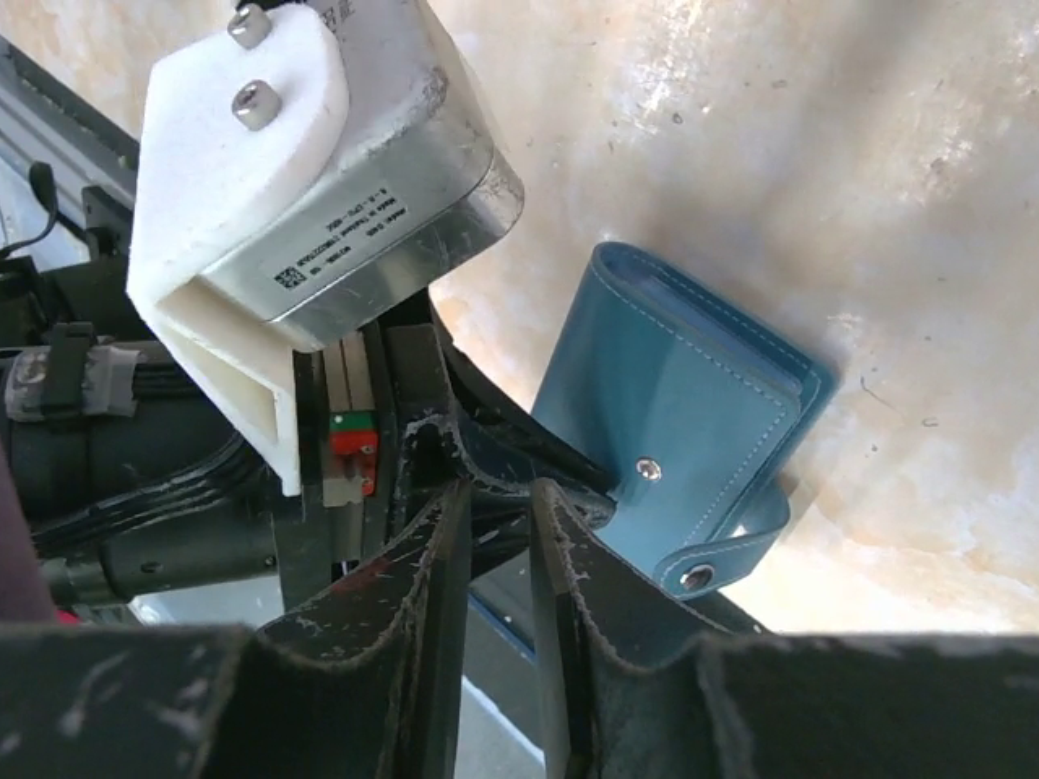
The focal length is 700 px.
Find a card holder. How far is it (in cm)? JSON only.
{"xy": [682, 393], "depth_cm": 20.1}
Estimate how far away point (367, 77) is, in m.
0.08
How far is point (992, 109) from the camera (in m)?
0.14
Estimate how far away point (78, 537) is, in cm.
13.2
